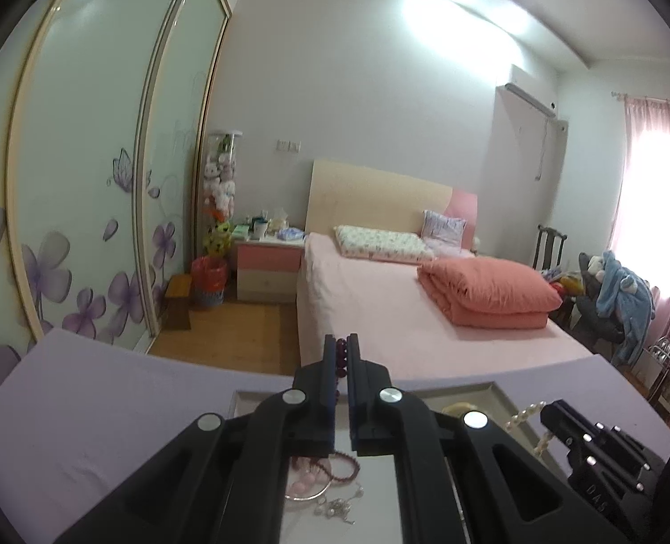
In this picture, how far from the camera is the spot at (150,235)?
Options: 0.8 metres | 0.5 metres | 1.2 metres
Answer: 1.2 metres
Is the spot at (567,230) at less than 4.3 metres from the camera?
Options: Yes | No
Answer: Yes
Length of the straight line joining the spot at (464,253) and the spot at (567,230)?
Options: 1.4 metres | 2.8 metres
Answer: 1.4 metres
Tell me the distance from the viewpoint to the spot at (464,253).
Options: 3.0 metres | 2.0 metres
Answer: 2.0 metres
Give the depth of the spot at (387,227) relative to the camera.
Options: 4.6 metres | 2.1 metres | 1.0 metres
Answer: 2.1 metres
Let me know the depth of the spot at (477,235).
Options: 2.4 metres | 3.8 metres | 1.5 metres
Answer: 2.4 metres
